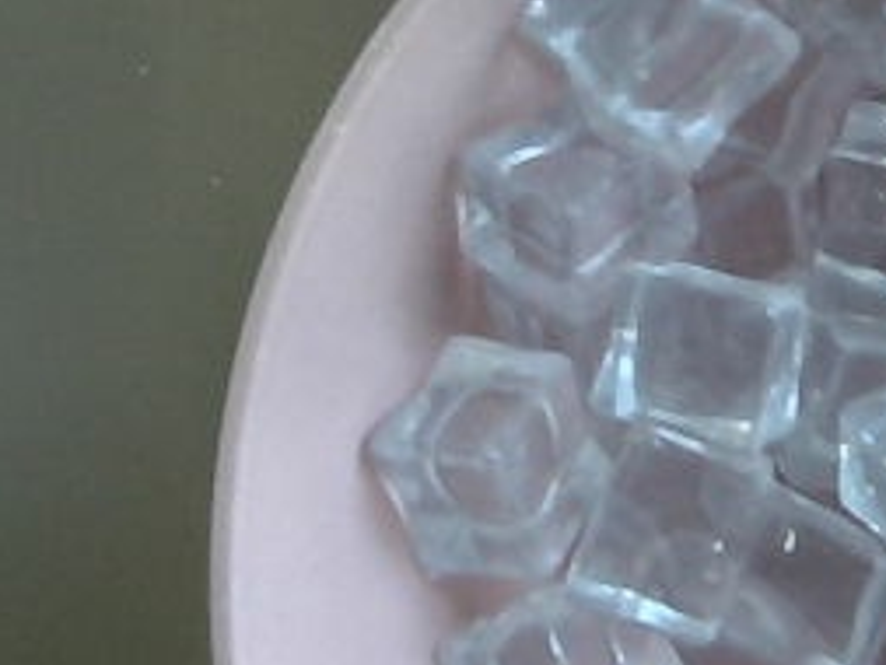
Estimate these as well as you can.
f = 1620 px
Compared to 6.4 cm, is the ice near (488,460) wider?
no
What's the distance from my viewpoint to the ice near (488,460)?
roughly 21.4 cm
